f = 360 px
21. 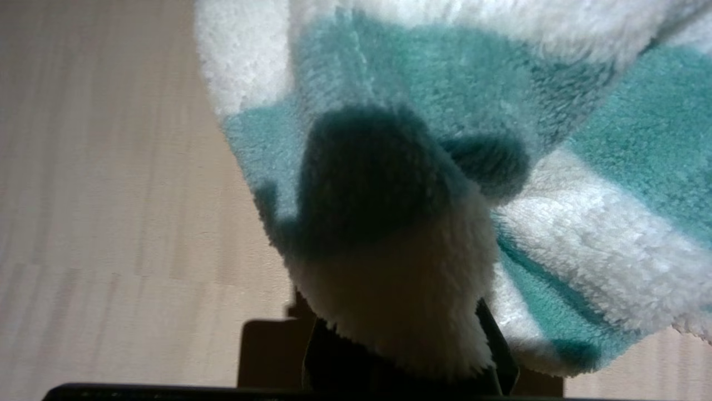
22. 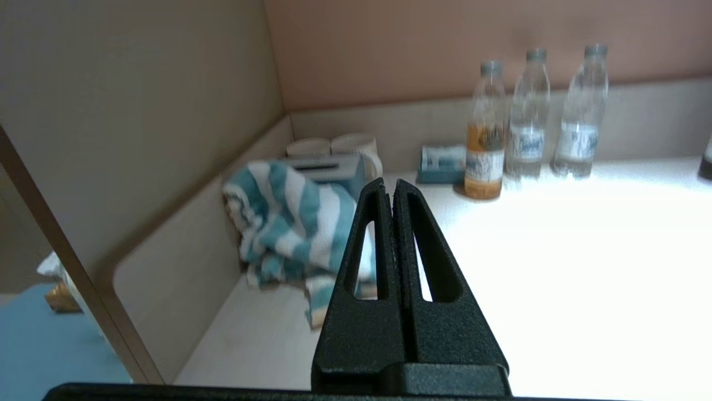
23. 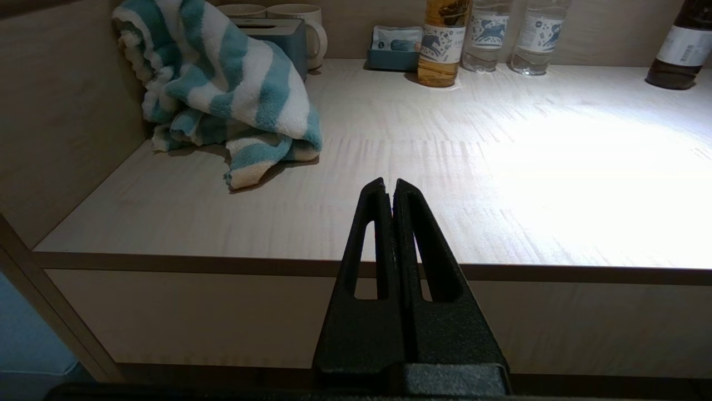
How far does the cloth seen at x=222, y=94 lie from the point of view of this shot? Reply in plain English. Depth: 38.4 cm.
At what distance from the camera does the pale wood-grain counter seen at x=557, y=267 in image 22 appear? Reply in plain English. 47.0 cm, roughly.
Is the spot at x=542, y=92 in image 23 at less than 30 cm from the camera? no
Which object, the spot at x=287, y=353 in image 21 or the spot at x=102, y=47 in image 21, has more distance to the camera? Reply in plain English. The spot at x=102, y=47 in image 21.
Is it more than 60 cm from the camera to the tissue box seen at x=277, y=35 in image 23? no
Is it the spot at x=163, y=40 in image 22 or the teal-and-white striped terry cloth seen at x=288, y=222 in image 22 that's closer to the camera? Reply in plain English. The spot at x=163, y=40 in image 22 sits closer.
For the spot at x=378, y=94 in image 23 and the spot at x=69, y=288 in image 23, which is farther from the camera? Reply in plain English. Probably the spot at x=378, y=94 in image 23.
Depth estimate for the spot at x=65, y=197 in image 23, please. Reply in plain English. About 31.2 cm.
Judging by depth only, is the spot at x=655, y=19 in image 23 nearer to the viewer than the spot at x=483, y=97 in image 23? no
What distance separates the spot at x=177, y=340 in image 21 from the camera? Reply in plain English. It's roughly 13.8 cm from the lens.
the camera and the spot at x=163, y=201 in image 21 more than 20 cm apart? no
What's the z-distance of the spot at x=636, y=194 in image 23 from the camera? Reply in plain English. Roughly 35.8 cm from the viewpoint.
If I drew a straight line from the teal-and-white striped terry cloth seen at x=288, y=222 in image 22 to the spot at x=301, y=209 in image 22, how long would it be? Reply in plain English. 3.8 cm or so.
